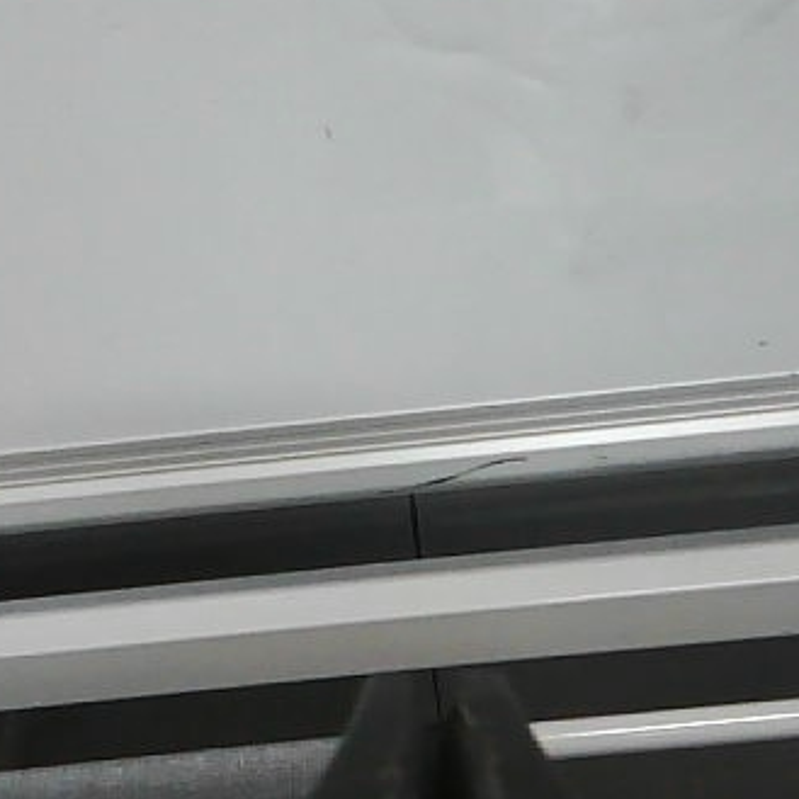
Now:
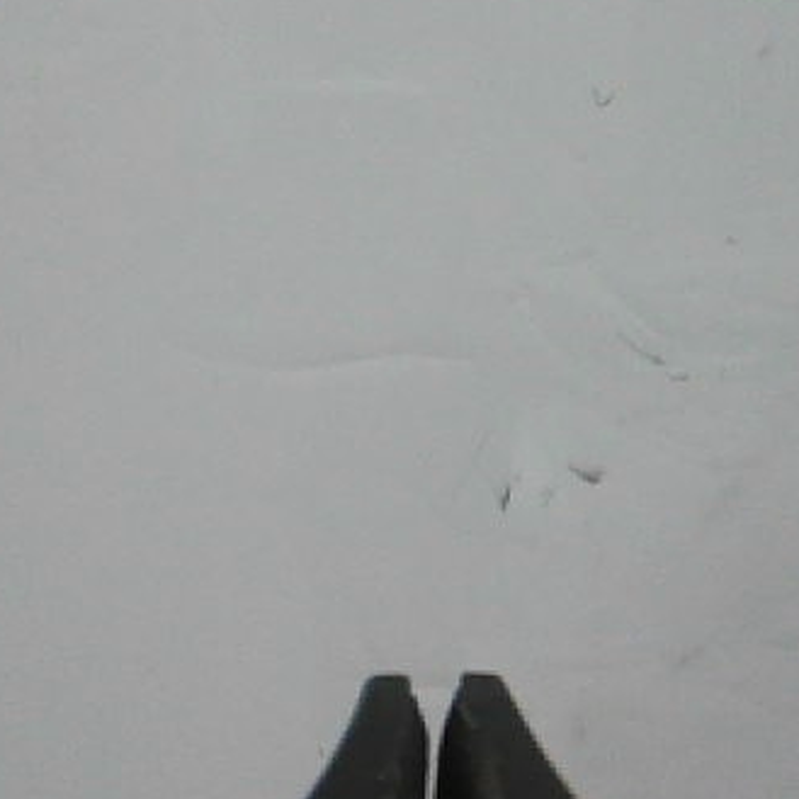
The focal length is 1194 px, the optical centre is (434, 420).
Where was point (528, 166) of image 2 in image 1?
out of view
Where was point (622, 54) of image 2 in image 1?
out of view
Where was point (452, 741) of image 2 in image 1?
on the gripper
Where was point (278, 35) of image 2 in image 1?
out of view
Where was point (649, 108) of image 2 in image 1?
out of view
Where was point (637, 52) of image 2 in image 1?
out of view
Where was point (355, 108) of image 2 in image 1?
out of view
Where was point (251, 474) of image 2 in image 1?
out of view
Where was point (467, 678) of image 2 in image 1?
on the gripper
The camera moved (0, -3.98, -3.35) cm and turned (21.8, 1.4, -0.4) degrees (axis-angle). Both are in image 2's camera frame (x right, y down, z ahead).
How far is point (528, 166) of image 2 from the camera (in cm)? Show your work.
Same point in image 1: out of view, so can't triangulate
Estimated depth ≈ 24.3 cm
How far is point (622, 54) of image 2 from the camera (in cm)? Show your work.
Same point in image 1: out of view, so can't triangulate
Estimated depth ≈ 23.9 cm
